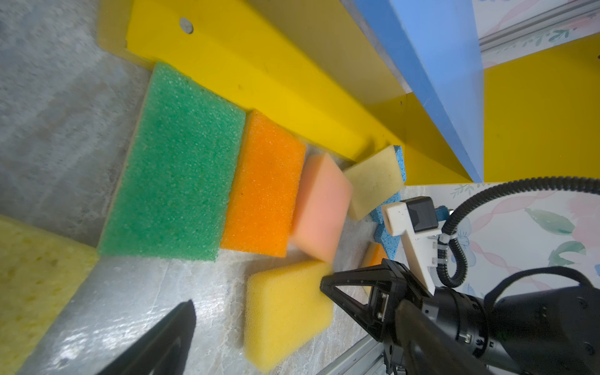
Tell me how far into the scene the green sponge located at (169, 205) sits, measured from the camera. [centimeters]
13.7
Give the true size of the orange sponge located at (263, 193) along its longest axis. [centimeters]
11.3
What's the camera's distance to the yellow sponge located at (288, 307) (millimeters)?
202
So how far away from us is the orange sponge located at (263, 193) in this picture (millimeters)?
190
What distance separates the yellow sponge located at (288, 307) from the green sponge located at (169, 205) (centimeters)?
13.9
